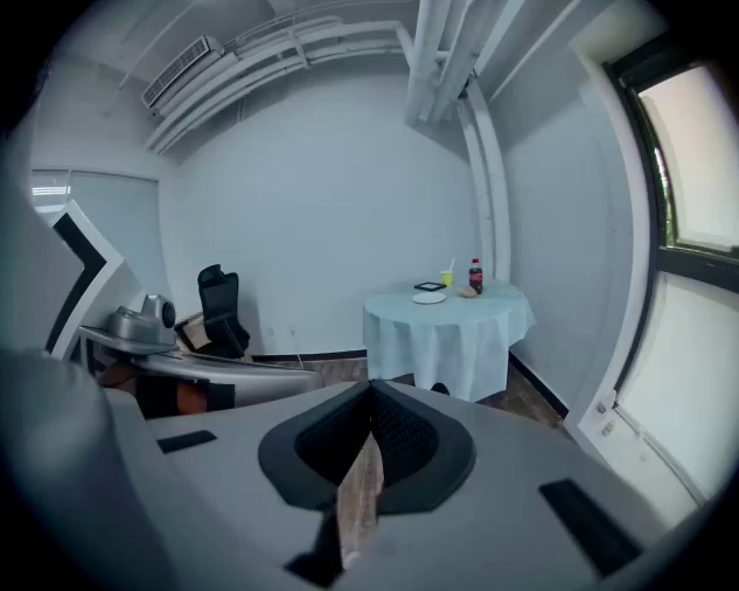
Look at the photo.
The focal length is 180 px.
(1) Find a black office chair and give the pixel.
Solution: (218, 310)
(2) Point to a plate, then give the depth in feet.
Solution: (429, 297), 2.6 ft
